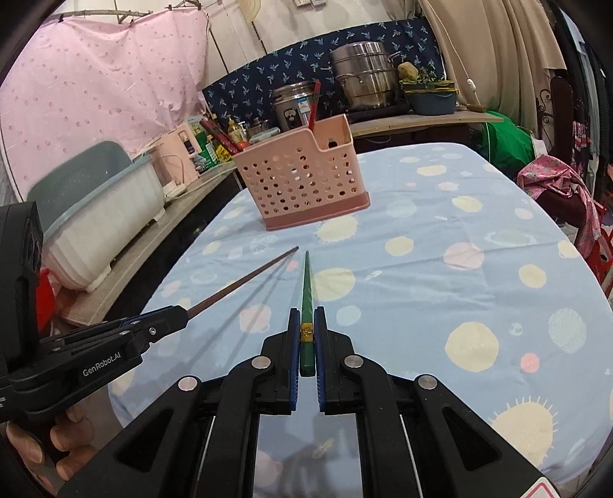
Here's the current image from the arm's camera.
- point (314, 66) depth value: 1007 mm
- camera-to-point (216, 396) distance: 63 mm
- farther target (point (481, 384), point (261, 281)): point (261, 281)
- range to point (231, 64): 1098 mm
